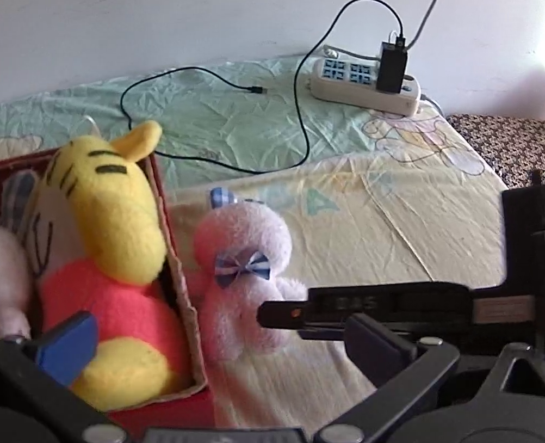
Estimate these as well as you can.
A string stretched from the point at [148, 330] to the point at [419, 35] would measure 0.767 meters.
Of the two, the point at [73, 0] and the point at [506, 164], the one nearest the camera is the point at [73, 0].
The distance from the camera to the point at [419, 35] is 0.707 meters.
Along the camera's viewing axis, the point at [397, 251] is 0.379 meters out.
